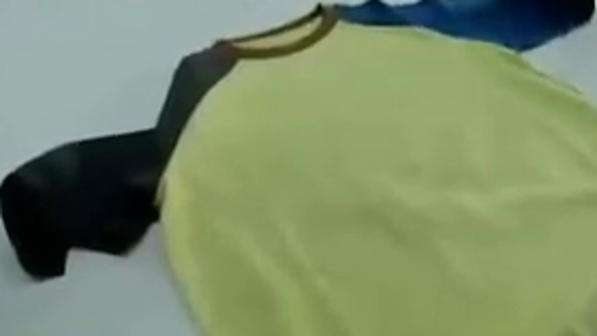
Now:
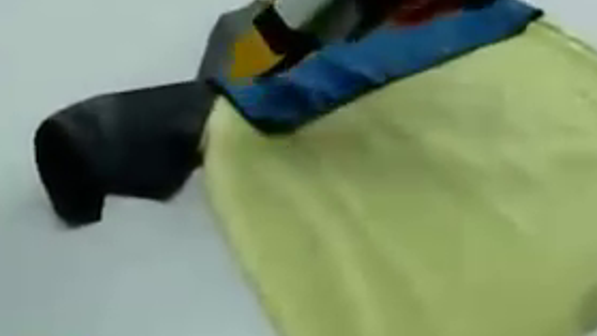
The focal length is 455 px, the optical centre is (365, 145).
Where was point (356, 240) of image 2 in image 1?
[306, 298]
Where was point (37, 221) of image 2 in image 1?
[3, 274]
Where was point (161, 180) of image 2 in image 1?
[121, 234]
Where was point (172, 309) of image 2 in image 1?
out of view
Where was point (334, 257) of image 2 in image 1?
[285, 315]
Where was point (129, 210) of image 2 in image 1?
[90, 265]
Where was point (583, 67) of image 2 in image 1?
[549, 103]
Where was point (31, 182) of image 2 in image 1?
out of view
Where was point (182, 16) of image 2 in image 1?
[147, 56]
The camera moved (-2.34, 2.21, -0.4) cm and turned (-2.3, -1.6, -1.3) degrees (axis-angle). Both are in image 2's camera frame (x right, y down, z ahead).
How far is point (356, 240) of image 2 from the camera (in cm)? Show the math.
Match in image 1: (306, 298)
Lens distortion: too large to triangulate
Depth by eye ≈ 25.8 cm
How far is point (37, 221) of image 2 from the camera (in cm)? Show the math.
Match in image 1: (3, 274)
Lens distortion: too large to triangulate
Depth by eye ≈ 26.9 cm
